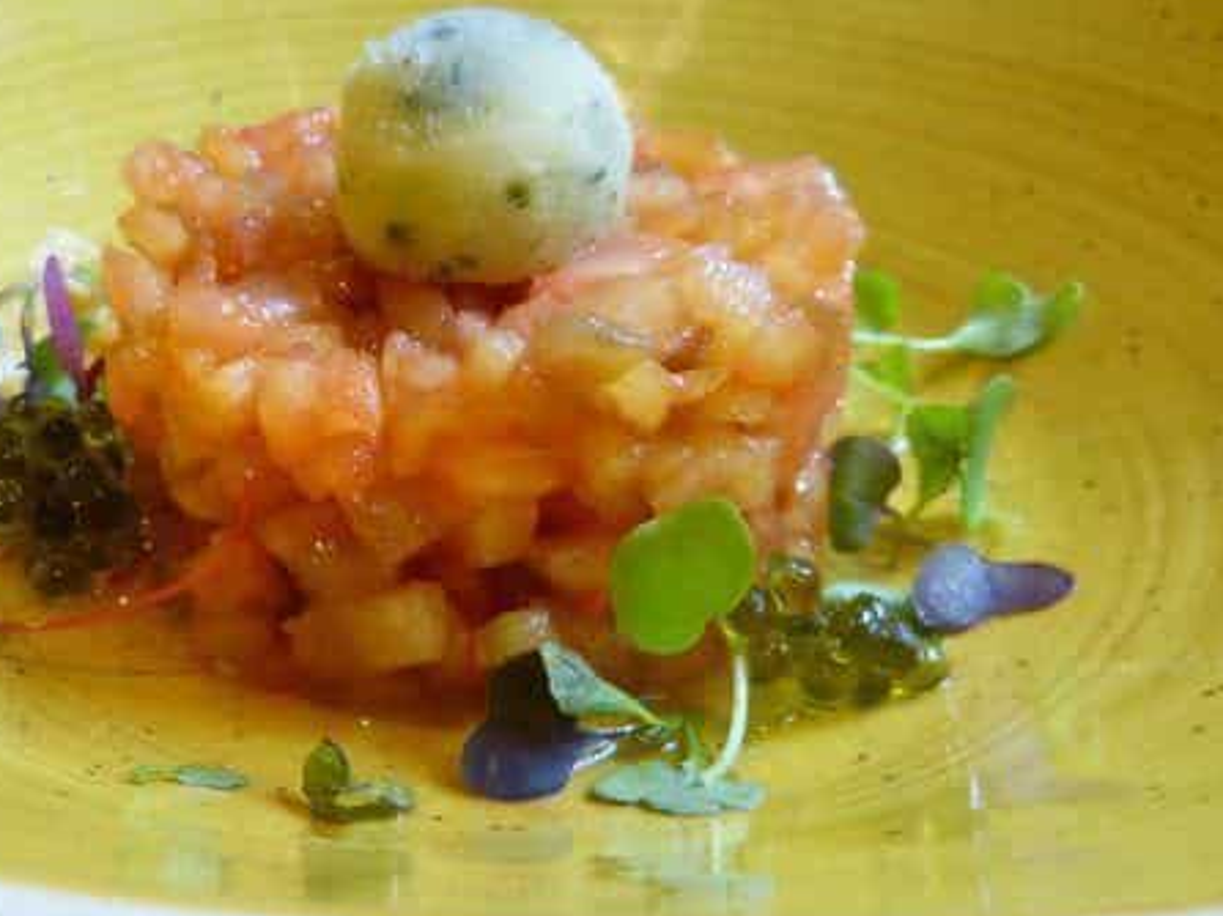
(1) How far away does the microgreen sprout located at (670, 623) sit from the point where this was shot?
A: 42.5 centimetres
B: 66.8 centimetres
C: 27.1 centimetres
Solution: C
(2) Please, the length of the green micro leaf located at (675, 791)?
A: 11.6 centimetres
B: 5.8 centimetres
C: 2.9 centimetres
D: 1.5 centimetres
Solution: D
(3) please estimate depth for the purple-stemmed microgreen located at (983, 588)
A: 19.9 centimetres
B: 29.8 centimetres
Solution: B
